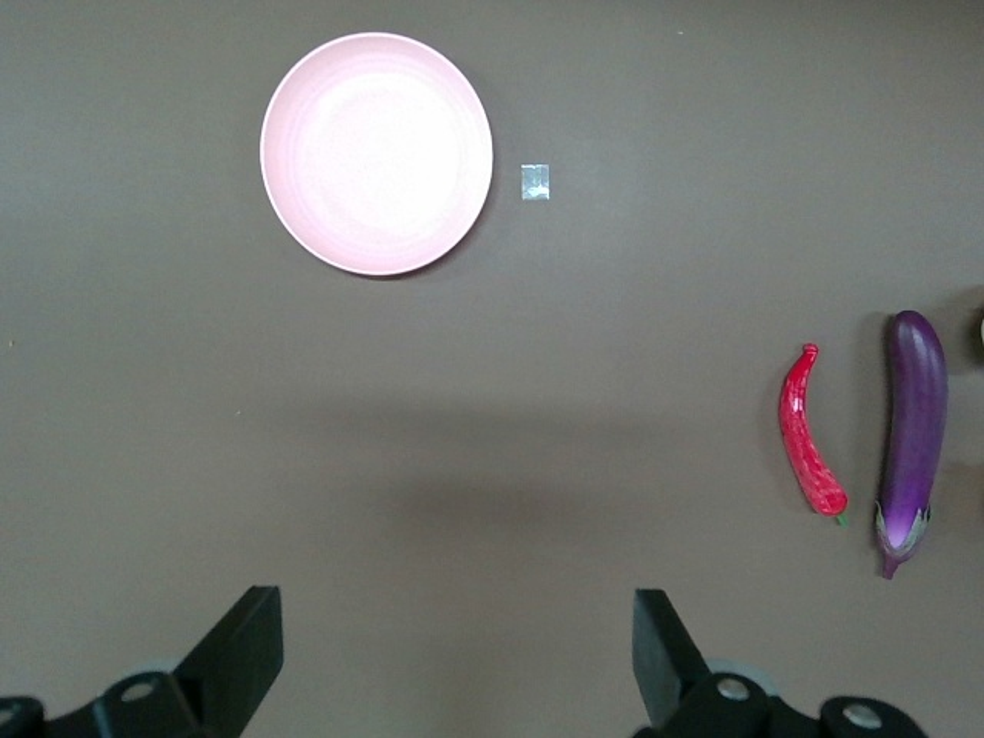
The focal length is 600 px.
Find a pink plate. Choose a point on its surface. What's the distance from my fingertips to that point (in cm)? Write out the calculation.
Where the fingertips would meet: at (459, 601), depth: about 16.4 cm
Pink plate: at (377, 154), depth: about 51.8 cm
Ahead = object depth - fingertip depth = 51.8 - 16.4 = 35.4 cm
Right of the fingertips: about -9.4 cm
Down from the fingertips: about -25.5 cm
Straight-line distance = sqrt(ahead^2 + right^2 + down^2) = sqrt(35.4^2 + (-9.4)^2 + (-25.5)^2) = 44.6 cm
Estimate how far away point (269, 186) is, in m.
0.501
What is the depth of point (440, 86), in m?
0.502
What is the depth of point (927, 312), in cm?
53.2
